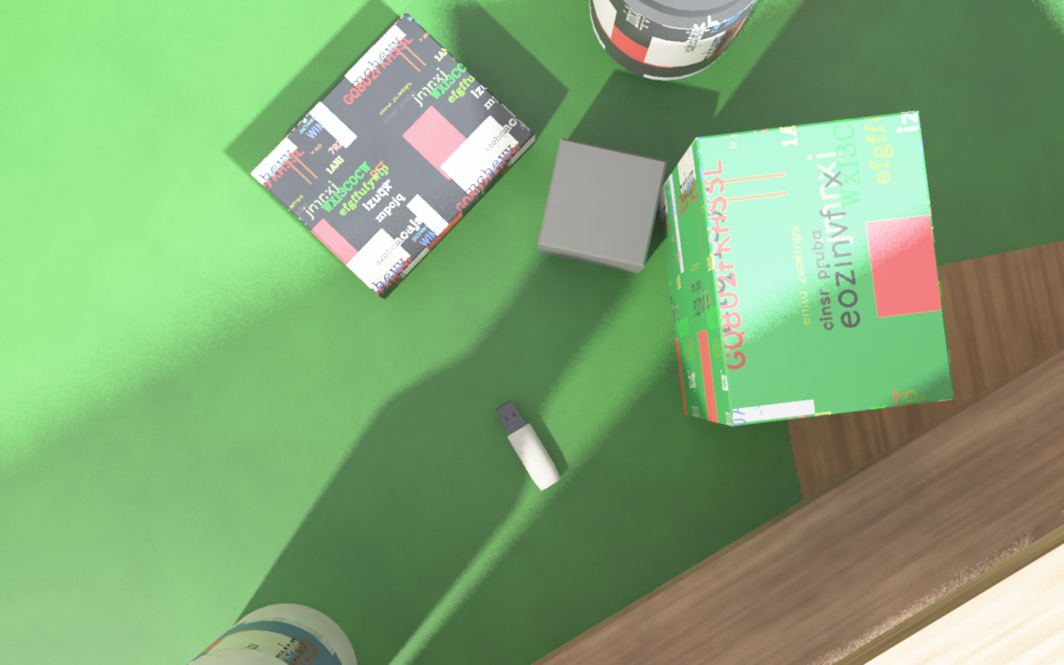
Could you work out the distance between the block located at 601,205 and the box located at 395,155?
3.4 inches
The box located at 395,155 — depth?
26.5 inches
Length of the straight line joining the plug located at 528,446 and the surface at 415,39?
6.7 inches
What depth does the camera see the block located at 601,205 at?
25.8 inches
What's the z-distance of the plug located at 528,446 from the camera?
27.0 inches
